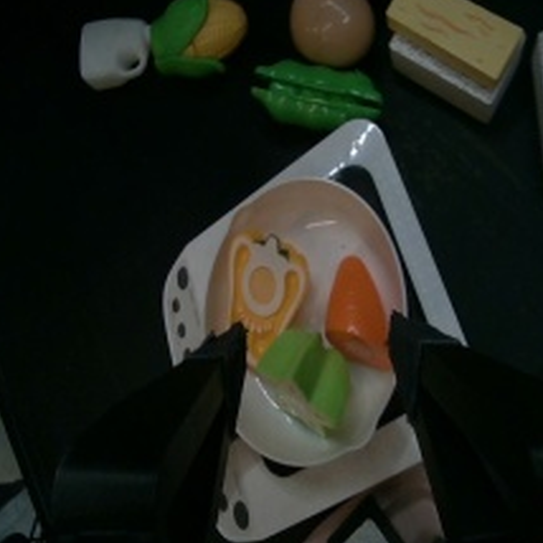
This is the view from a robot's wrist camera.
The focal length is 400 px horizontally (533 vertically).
What distance separates the surface at [110, 117] from the camera? In m, please. Answer in a sentence.

The depth is 0.398 meters.

I'm trying to tell which is farther from the camera, the surface at [186, 303] or the surface at [34, 287]. Answer in a sentence.

The surface at [34, 287] is further away.

Between the surface at [534, 422] and the surface at [513, 120], which is at greater depth? Tell me briefly.

The surface at [513, 120], by depth.

